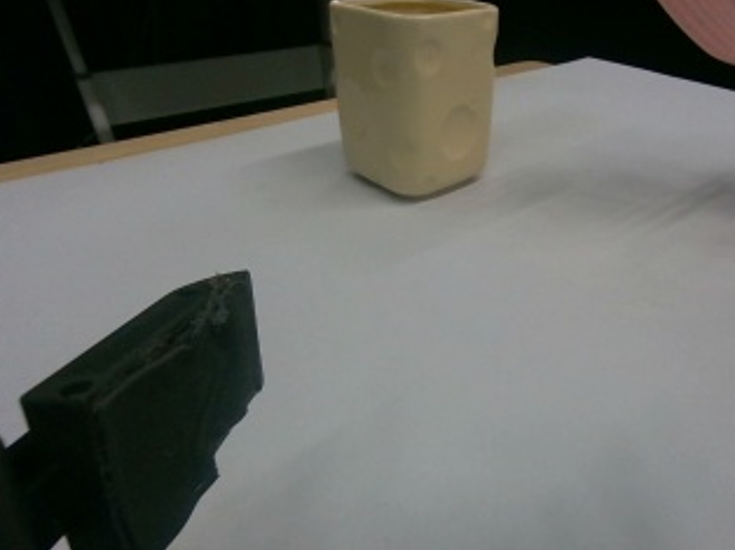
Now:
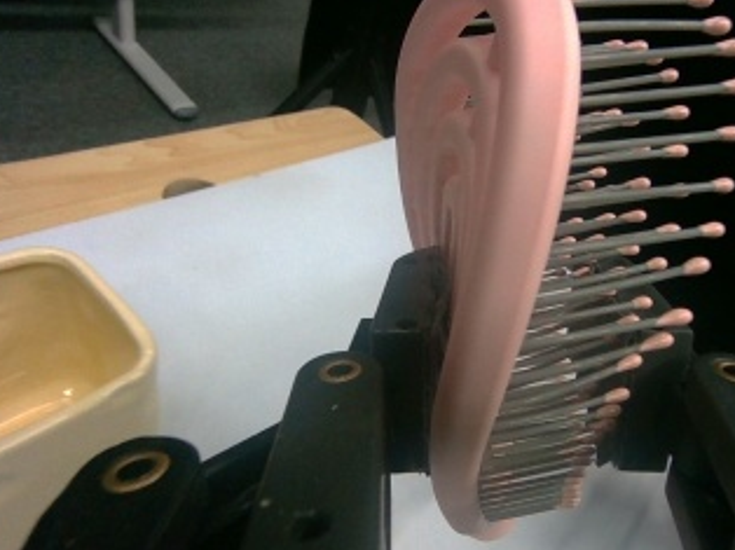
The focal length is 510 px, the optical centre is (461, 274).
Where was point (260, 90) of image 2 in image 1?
hidden
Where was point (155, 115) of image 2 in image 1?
hidden
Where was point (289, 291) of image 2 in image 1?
[536, 117]
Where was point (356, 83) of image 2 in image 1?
hidden
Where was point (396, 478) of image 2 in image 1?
[663, 183]
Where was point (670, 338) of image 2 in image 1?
moved
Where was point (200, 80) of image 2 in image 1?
hidden
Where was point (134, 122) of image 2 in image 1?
hidden
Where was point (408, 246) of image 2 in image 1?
[619, 98]
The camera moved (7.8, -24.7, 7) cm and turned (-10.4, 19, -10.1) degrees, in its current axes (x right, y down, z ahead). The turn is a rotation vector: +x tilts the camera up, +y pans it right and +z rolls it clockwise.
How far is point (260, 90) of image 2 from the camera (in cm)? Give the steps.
In image 1: hidden, so can't triangulate
Estimated depth ≈ 167.8 cm
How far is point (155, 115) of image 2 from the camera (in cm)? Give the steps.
In image 1: hidden, so can't triangulate
Estimated depth ≈ 139.2 cm
